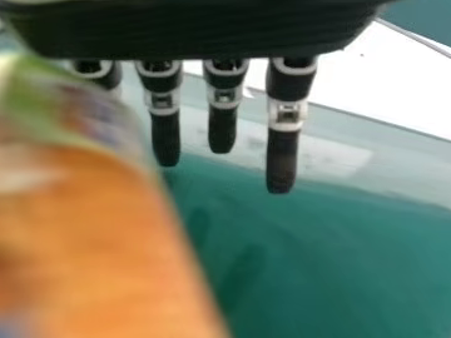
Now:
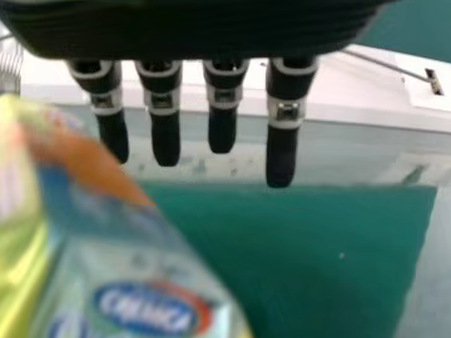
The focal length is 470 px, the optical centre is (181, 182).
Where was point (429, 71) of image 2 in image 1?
out of view
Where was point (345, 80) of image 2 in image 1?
[448, 90]
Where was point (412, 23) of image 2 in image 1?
out of view
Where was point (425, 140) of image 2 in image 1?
out of view
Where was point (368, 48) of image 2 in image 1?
out of view
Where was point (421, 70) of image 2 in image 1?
out of view
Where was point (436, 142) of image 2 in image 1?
out of view
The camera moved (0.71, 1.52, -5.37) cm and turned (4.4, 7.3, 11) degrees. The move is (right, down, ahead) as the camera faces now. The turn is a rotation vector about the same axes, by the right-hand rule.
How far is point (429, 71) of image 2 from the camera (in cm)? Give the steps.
In image 1: out of view, so can't triangulate
Depth ≈ 62.6 cm
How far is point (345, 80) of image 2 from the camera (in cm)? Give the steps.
In image 1: (448, 90)
Lens distortion: too large to triangulate
Depth ≈ 57.1 cm
